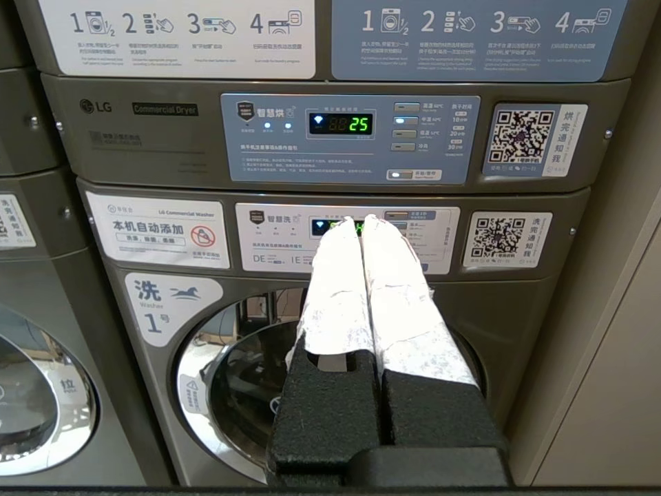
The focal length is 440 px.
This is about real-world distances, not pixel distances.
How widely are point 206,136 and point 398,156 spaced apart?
0.222m

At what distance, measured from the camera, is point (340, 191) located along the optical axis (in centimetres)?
55.2

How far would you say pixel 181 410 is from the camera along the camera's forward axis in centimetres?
82.5

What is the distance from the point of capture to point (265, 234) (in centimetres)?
59.1

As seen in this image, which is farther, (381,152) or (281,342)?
(281,342)

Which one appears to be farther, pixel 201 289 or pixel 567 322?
pixel 567 322

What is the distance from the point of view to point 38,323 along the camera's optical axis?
0.738 m

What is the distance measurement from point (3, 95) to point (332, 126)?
15.95 inches

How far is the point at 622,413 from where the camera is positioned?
740 millimetres

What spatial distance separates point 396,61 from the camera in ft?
1.530

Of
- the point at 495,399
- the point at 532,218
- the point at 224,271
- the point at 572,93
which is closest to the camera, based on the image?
the point at 572,93

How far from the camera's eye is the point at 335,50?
46.1cm

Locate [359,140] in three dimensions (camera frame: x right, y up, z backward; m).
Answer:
(0.033, 0.121, -0.514)

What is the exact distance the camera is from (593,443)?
789mm

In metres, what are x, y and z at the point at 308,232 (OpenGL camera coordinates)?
(-0.028, 0.020, -0.586)

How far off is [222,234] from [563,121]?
42.9 cm

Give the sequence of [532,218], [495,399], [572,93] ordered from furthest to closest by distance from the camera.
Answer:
[495,399] > [532,218] > [572,93]

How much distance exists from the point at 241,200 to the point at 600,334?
1.796 feet

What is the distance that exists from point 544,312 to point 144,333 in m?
0.624

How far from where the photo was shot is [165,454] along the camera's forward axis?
1.016 metres

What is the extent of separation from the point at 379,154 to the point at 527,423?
0.622m

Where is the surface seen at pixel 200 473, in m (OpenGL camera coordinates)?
(-0.275, -0.476, -0.948)
